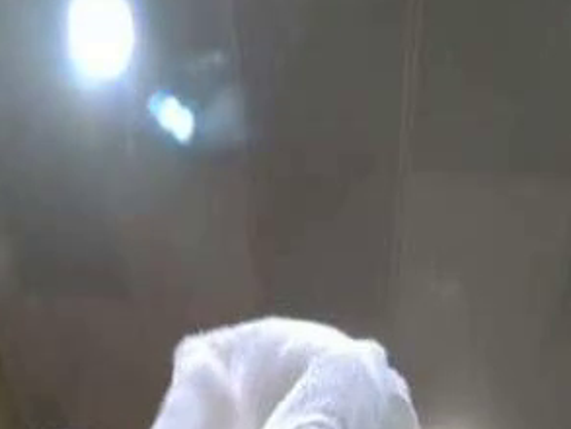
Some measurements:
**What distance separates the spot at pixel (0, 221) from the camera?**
47.4 inches

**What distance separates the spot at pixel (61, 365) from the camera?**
53.8 inches

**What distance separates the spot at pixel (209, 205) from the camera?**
44.4 inches

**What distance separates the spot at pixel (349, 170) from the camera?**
41.8 inches

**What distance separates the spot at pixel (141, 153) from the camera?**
43.2 inches

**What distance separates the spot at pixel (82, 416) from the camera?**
56.2 inches

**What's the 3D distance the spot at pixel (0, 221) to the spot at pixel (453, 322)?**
34.7 inches

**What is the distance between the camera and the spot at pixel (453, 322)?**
46.2 inches

